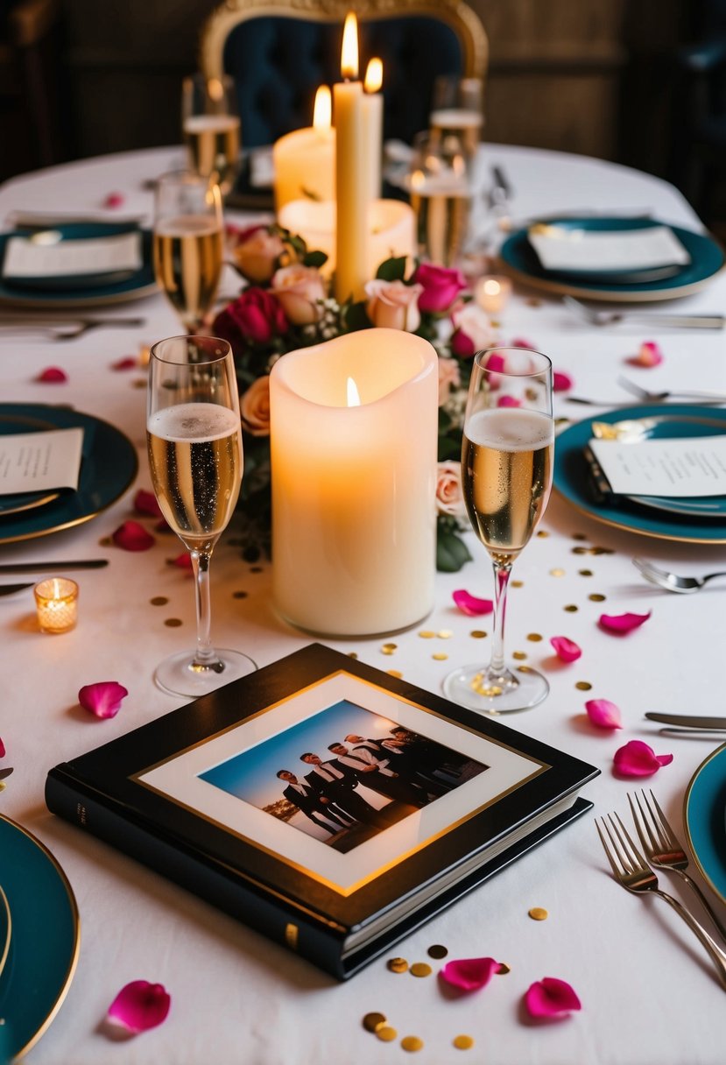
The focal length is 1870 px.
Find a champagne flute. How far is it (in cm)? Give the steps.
Position in the image: (504, 504)
Edge pixels: (495, 711), (511, 348)
Size in the image = √((511 − 495)² + (711 − 348)²) = 363 px
Real size ≈ 22.2 cm
Distance from the camera = focal length × real size ÷ size in the image = 1870 × 22.2 ÷ 363 = 114.4 cm
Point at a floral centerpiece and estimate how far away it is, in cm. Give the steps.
Position in the image: (320, 317)
Edge pixels: (231, 231), (468, 557)
Size in the image = √((468 − 231)² + (557 − 231)²) = 403 px
Real size ≈ 29.2 cm
Distance from the camera = focal length × real size ÷ size in the image = 1870 × 29.2 ÷ 403 = 135.5 cm
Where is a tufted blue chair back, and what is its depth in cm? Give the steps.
Position in the image: (316, 59)
Edge pixels: (227, 73), (463, 59)
Size in the image = √((463 − 227)² + (73 − 59)²) = 236 px
Real size ≈ 36.9 cm
Distance from the camera = focal length × real size ÷ size in the image = 1870 × 36.9 ÷ 236 = 292.4 cm
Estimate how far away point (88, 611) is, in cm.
127.6
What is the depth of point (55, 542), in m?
1.36
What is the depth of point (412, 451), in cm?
119.3
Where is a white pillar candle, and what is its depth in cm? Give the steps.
Position in the image: (355, 483)
Edge pixels: (350, 634), (359, 331)
Size in the image = √((359 − 350)² + (634 − 331)²) = 303 px
Real size ≈ 19.6 cm
Distance from the camera = focal length × real size ÷ size in the image = 1870 × 19.6 ÷ 303 = 121.0 cm
